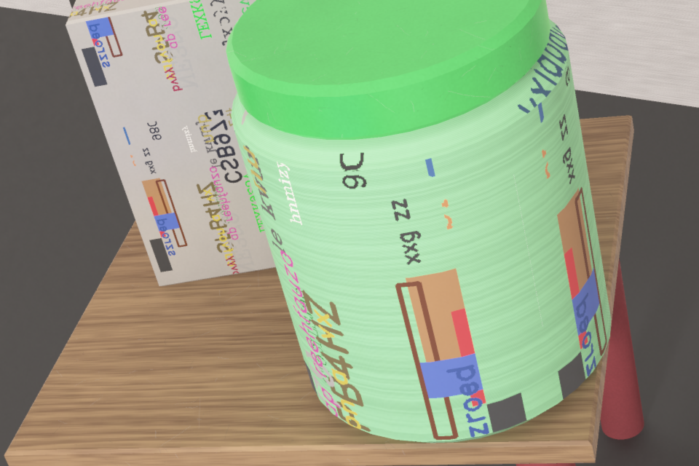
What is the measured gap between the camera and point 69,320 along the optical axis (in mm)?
732

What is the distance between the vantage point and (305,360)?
1.384ft

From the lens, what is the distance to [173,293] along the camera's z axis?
0.496 m

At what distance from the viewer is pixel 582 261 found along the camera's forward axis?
0.394 meters

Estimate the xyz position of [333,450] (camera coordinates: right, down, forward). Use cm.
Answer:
(-0.4, 6.0, 41.7)

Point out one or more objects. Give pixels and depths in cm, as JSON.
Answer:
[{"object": "jar", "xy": [424, 207], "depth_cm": 35.8}]

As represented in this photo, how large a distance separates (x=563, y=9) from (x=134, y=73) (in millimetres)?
2231

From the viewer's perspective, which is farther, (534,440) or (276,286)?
(276,286)

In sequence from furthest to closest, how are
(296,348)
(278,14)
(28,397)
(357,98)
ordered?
(28,397), (296,348), (278,14), (357,98)

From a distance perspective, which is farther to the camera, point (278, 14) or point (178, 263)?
point (178, 263)

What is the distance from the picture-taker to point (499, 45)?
1.149ft

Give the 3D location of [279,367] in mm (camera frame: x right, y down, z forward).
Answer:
(-21, 40, 451)

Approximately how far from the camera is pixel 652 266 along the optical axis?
2.183 ft

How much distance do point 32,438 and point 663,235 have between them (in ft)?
1.105

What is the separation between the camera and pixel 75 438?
1.457 ft

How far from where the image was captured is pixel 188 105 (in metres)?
0.461

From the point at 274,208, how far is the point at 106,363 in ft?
0.386

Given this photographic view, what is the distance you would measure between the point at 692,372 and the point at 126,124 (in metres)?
0.262
